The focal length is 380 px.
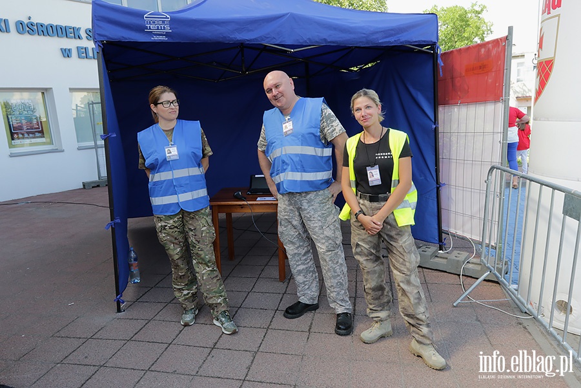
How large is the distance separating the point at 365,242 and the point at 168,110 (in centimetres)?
162

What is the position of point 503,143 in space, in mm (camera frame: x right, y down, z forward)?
(1863, -437, 3326)

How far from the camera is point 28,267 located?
4402mm

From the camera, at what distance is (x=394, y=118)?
164 inches

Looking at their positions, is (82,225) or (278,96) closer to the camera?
(278,96)

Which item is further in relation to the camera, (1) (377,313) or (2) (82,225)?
(2) (82,225)

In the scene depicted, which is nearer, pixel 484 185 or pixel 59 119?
pixel 484 185

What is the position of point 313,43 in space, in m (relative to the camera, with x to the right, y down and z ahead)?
(0.18, -1.19, 3.01)

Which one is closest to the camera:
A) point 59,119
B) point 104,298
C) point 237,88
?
point 104,298

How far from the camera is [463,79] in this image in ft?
12.2

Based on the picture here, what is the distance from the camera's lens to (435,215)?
3869 millimetres

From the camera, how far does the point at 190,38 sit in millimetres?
2805

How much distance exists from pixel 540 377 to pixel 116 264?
9.80ft

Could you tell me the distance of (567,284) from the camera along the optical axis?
8.23 ft

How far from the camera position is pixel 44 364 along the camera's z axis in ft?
8.29

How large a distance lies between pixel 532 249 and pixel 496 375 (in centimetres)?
83

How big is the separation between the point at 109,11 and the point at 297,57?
7.96 feet

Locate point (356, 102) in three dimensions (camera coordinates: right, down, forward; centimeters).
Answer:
(39, -54, 225)

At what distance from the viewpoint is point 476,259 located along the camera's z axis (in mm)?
3713

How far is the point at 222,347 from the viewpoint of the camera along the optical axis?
262 centimetres

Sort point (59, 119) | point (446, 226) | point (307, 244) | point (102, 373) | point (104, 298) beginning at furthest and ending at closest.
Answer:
point (59, 119), point (446, 226), point (104, 298), point (307, 244), point (102, 373)

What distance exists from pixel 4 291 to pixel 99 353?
6.26 feet

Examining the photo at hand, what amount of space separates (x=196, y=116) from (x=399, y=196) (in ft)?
12.4
